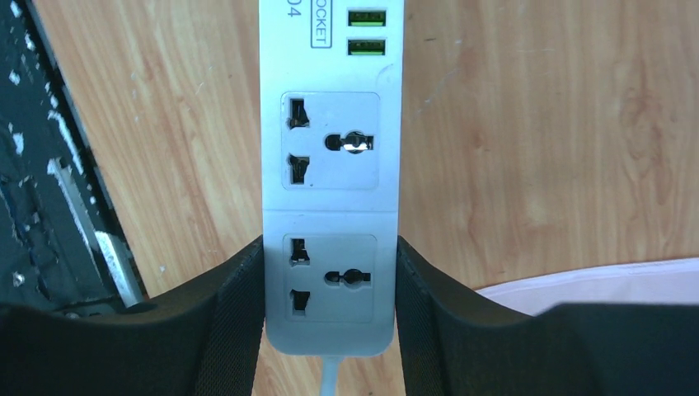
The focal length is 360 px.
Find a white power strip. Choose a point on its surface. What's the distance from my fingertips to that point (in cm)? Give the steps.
Where the fingertips would meet: pixel (332, 242), depth ≈ 14.9 cm
White power strip: pixel (330, 44), depth ≈ 11.8 cm
Ahead = object depth − fingertip depth = 11.8 − 14.9 = -3.1 cm
Right of the fingertips ≈ 0.1 cm
Down from the fingertips ≈ -7.0 cm
Straight-line distance = √(ahead² + right² + down²) = √((-3.1)² + 0.1² + (-7.0)²) = 7.7 cm
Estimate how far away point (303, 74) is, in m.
0.119
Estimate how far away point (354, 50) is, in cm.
11.8
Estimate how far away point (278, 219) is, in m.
0.127
